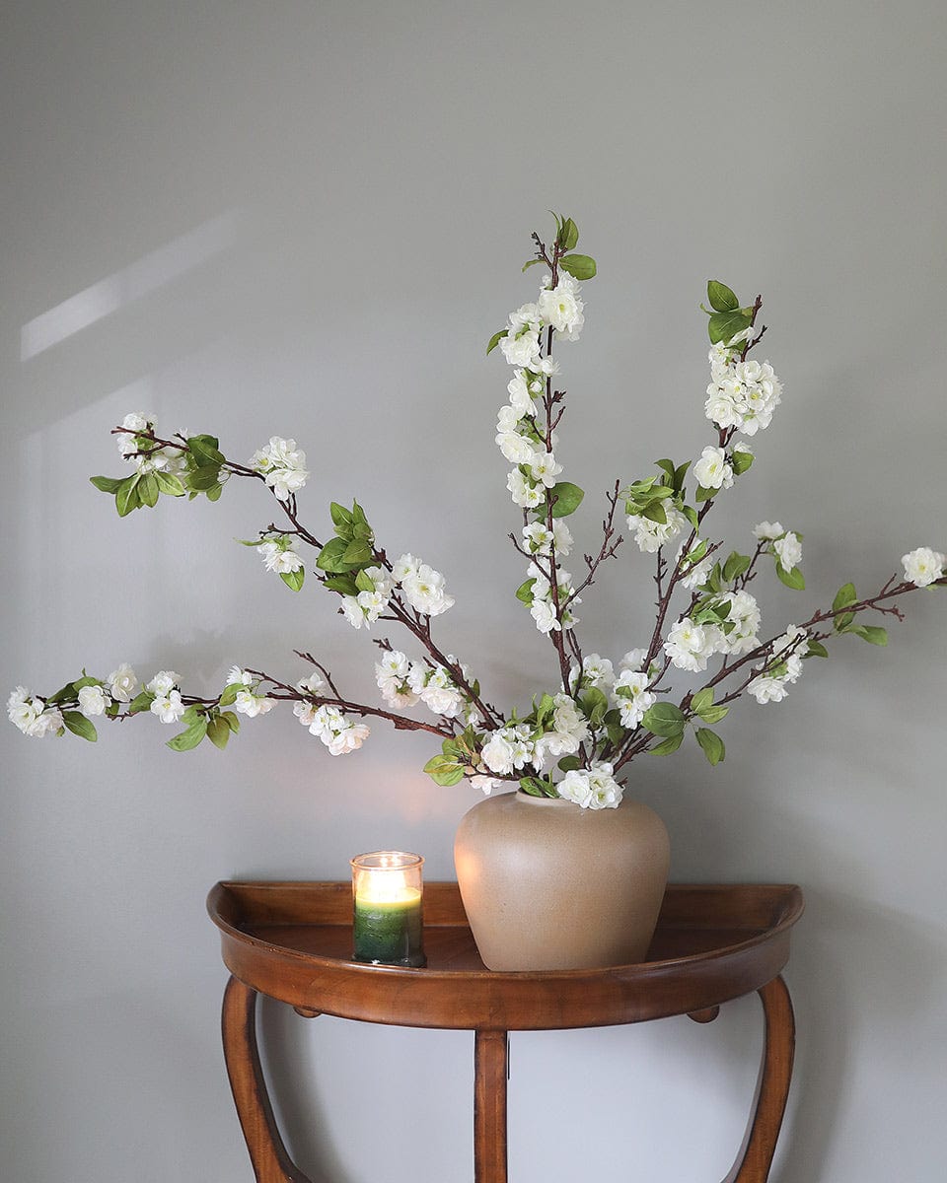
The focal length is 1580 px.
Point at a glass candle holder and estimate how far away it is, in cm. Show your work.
Pixel: (387, 909)
Opposite edges: (384, 851), (391, 964)
Span in the image = sqrt((391 - 384)^2 + (964 - 851)^2) = 113 px
True span: about 12.9 cm
Distance = focal length * true span / span in the image = 1580 * 12.9 / 113 = 180.4 cm
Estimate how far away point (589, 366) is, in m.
2.040
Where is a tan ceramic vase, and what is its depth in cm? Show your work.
Pixel: (560, 880)
Opposite edges: (458, 875), (662, 887)
Span in the image = sqrt((662 - 458)^2 + (887 - 875)^2) = 204 px
True span: about 22.2 cm
Distance = focal length * true span / span in the image = 1580 * 22.2 / 204 = 171.9 cm
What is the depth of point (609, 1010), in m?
1.645
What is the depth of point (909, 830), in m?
2.020
